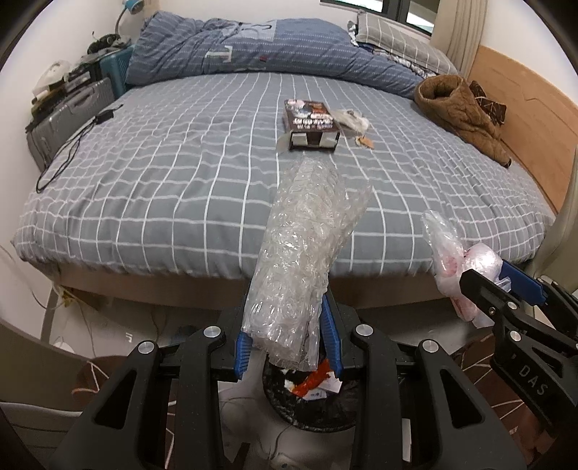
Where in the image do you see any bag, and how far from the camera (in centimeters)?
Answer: (455,260), 13.1 cm
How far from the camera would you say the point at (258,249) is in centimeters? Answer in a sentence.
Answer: The point at (258,249) has a depth from the camera of 27.3 cm.
